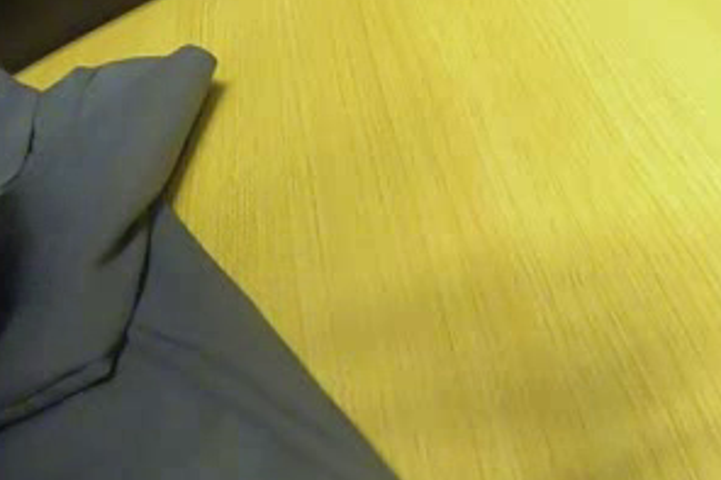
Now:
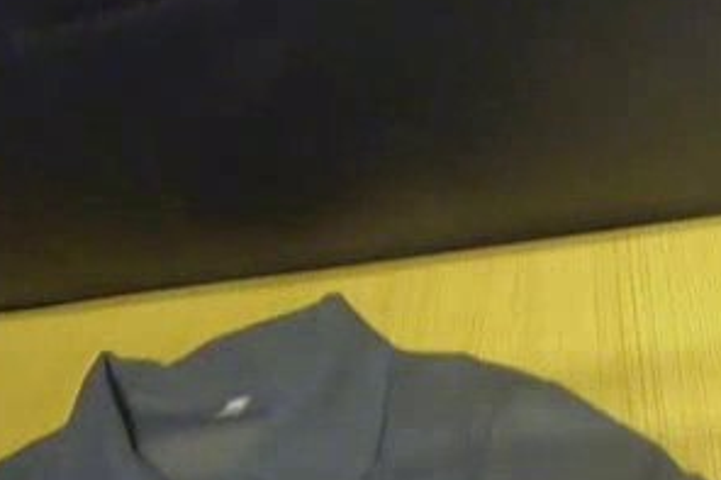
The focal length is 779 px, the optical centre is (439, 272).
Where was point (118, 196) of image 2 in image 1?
out of view
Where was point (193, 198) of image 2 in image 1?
out of view
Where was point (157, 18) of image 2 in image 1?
out of view
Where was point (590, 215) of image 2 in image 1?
out of view
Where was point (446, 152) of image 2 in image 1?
out of view
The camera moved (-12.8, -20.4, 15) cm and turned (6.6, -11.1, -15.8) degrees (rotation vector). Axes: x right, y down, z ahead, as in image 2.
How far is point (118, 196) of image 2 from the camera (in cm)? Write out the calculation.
Match in image 1: out of view, so can't triangulate
Estimated depth: about 44.0 cm
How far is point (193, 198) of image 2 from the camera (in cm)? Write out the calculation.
Match in image 1: out of view, so can't triangulate
Estimated depth: about 44.1 cm
